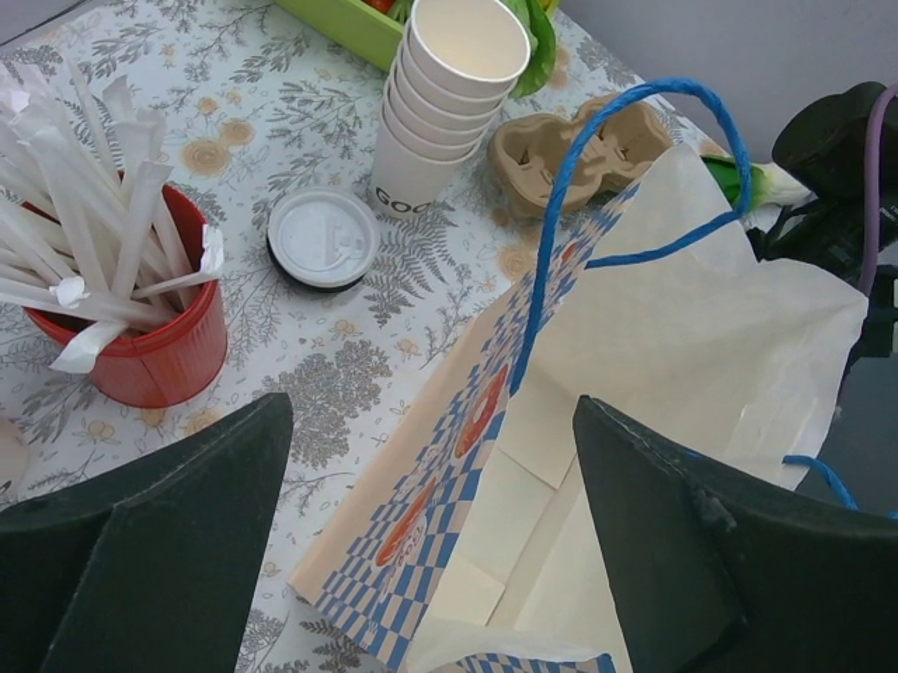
### Hand placement for shoving the red cup at (x=157, y=370) toward the gripper: left or right side of it, from the camera's view?
left

### If the white lid at (x=323, y=227) is towed to the right on screen, is it being pulled toward the red cup at (x=157, y=370)?
no

